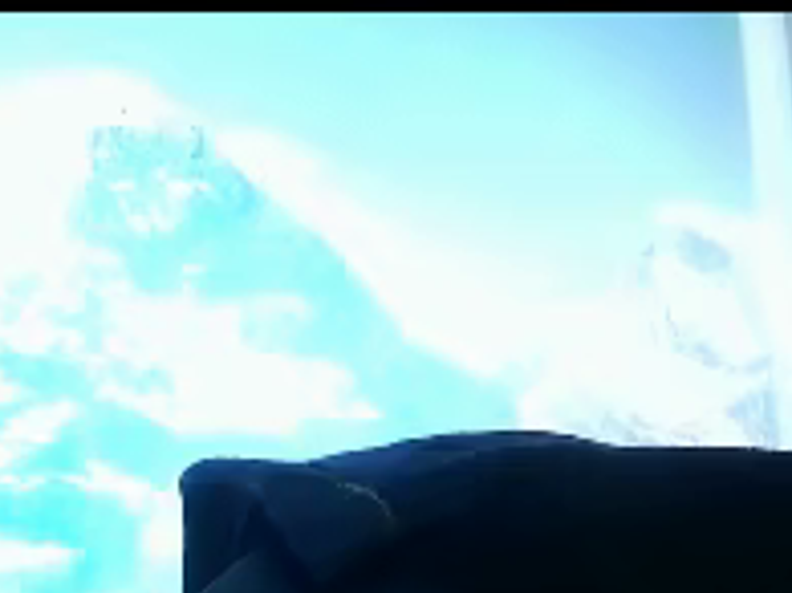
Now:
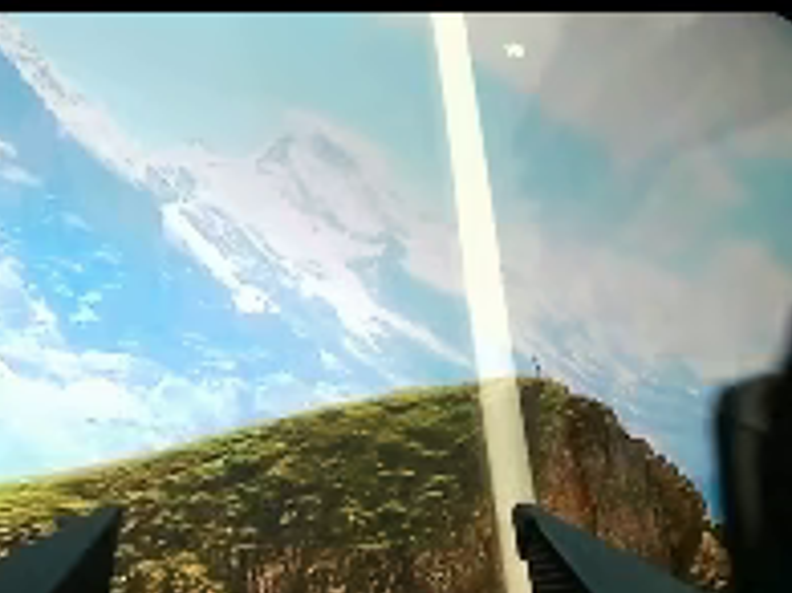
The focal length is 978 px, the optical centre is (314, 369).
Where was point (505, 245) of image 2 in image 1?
out of view
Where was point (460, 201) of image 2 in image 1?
out of view
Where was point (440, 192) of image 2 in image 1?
out of view
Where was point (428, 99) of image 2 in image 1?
out of view
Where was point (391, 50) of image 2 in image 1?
out of view
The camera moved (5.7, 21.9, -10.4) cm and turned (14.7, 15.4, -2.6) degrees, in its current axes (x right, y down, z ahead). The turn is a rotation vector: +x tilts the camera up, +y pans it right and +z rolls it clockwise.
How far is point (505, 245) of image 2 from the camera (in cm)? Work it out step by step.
In image 1: out of view, so can't triangulate
Depth by eye ≈ 60.3 cm
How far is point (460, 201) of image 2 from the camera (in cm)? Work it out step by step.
In image 1: out of view, so can't triangulate
Depth by eye ≈ 60.0 cm
